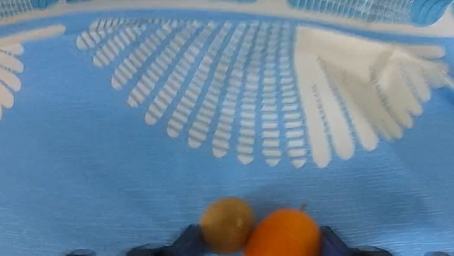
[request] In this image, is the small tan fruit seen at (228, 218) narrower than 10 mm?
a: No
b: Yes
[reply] a
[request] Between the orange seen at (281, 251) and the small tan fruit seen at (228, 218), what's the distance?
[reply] 30 mm
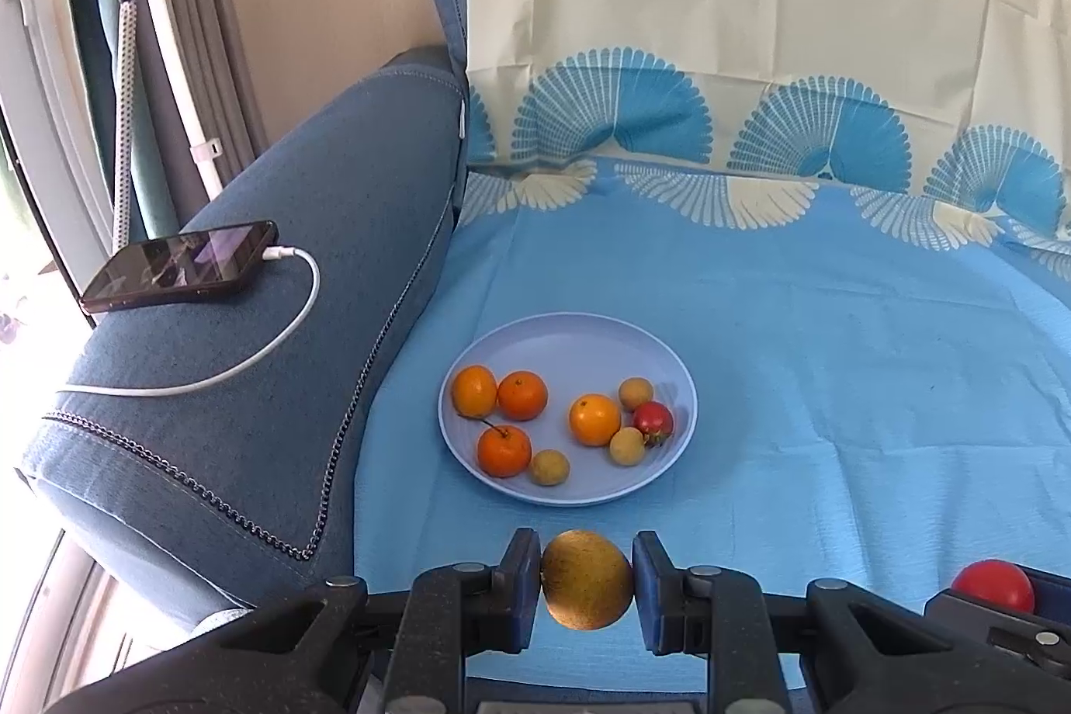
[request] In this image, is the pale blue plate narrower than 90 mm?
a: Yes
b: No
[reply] b
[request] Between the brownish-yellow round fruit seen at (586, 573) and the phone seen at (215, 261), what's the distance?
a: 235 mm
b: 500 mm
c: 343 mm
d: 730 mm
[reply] c
